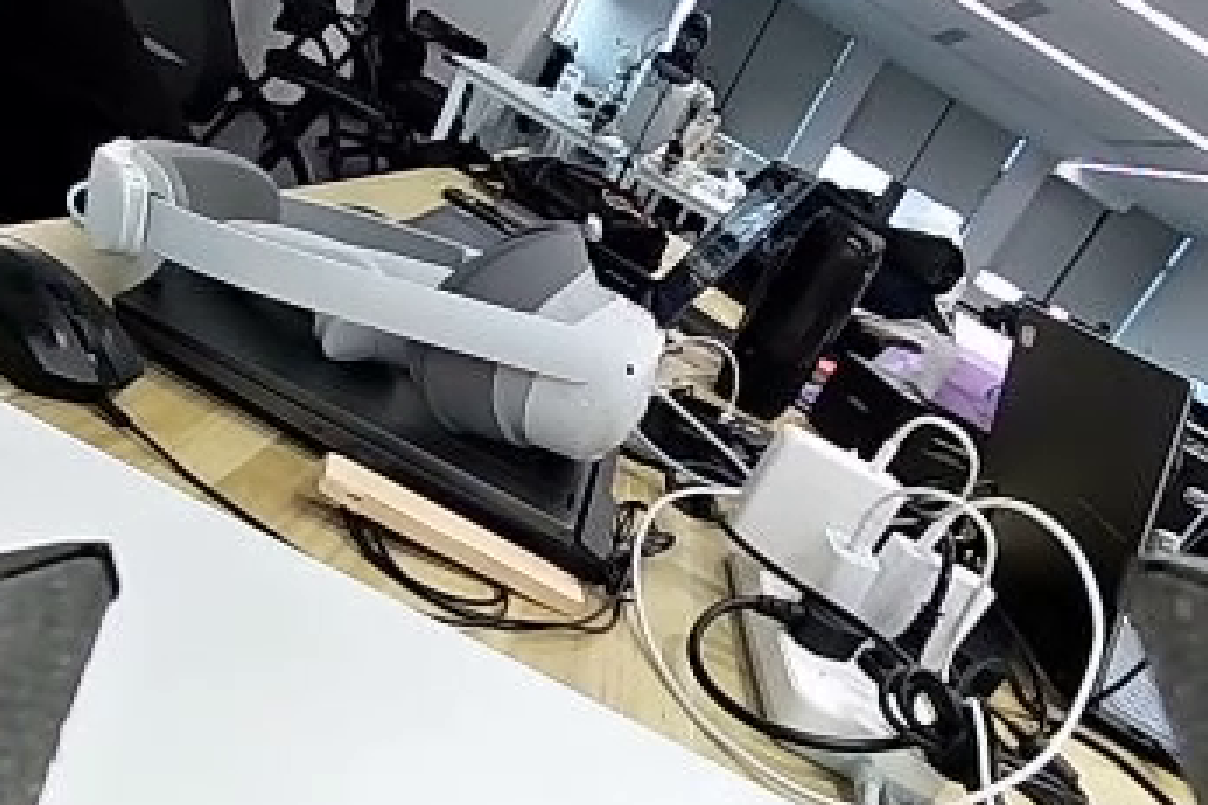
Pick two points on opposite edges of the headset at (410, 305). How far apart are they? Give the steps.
Actual size ≈ 28.8 cm
Endpoints: (85, 229), (658, 363)
Apparent size = √((658 - 85)² + (363 - 229)²) = 588 px
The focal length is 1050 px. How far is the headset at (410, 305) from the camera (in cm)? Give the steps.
Distance = focal length · actual size / apparent size = 1050 · 28.8 / 588 = 51.4 cm
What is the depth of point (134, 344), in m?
0.49
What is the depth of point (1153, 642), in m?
0.09
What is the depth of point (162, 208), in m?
0.51
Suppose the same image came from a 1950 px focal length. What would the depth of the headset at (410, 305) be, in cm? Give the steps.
Distance = focal length · actual size / apparent size = 1950 · 28.8 / 588 = 95.5 cm
